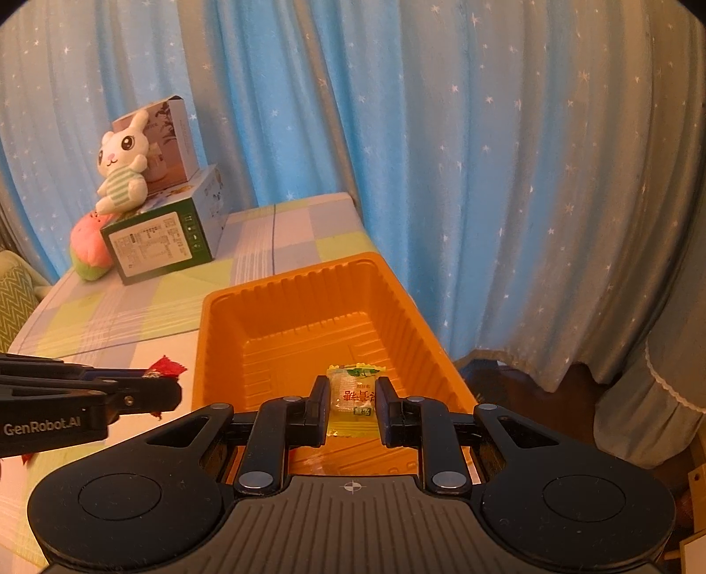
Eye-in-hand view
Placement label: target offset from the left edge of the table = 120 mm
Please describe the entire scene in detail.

A black gripper holds a small yellow and clear packet over an open orange container on a table with a checked cloth. Towards the back of the table, a plush rabbit rests against stacked boxes, with a pink and green soft item beside it. Blue and grey curtains with a star pattern hang behind the table.

Is the surface at (x=143, y=289) less than 120cm away from where the picture was taken? (yes/no)

Yes

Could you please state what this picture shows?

The picture shows a black gripper holding a small packet above an orange container on a cloth-covered table in front of curtains.

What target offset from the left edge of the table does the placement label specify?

The placement label specifies a target offset of 120 mm.

How far apart, point to point, are the plush rabbit seen at (x=122, y=170) and the tray seen at (x=282, y=283)?

I get 40.2cm.

What's the range from the camera to the tray seen at (x=282, y=283)?

The camera is 37.8cm from the tray seen at (x=282, y=283).

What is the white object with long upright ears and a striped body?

It is a plush rabbit toy.

